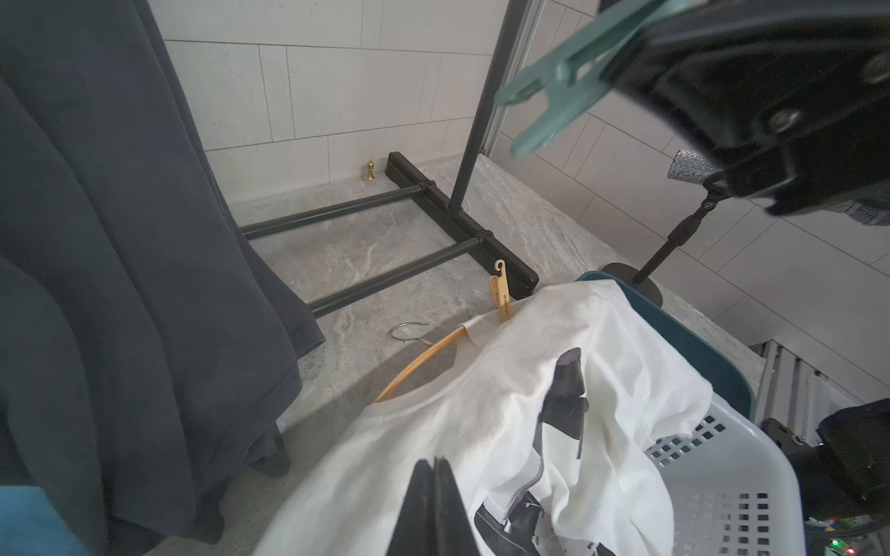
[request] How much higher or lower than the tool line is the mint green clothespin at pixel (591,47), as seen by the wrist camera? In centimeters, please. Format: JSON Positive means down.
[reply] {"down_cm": -10.5}
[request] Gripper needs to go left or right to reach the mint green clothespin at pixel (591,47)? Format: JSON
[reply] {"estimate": "right"}
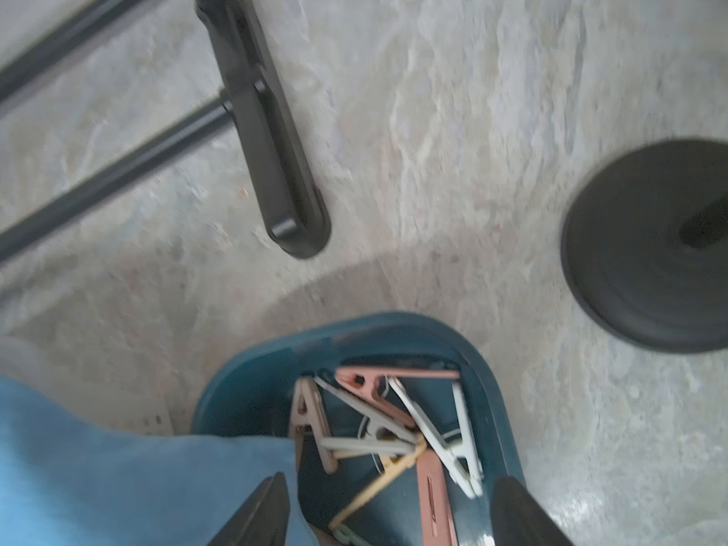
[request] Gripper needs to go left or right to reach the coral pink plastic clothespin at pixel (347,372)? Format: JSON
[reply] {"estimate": "left"}
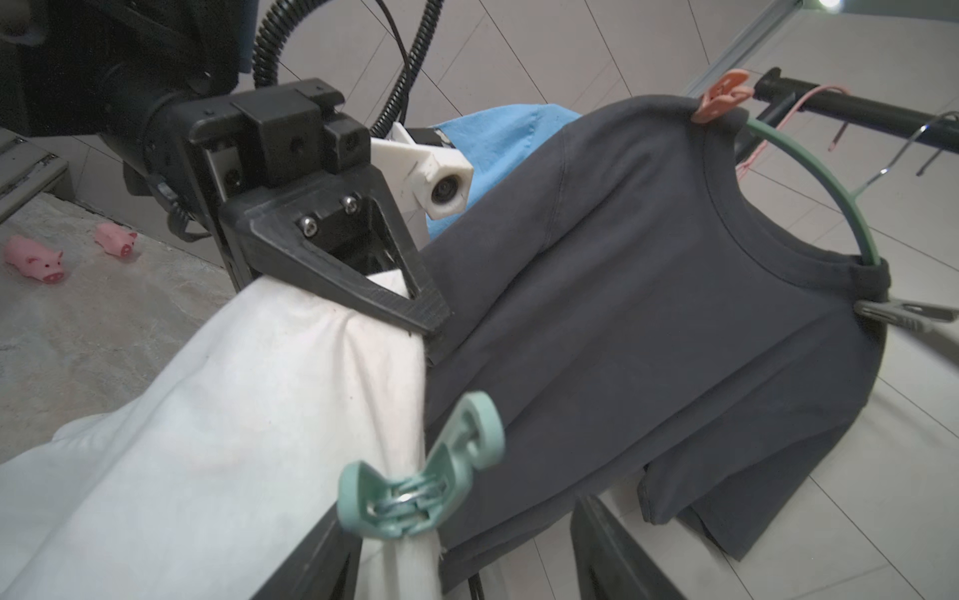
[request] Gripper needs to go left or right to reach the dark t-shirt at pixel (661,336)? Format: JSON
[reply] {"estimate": "right"}
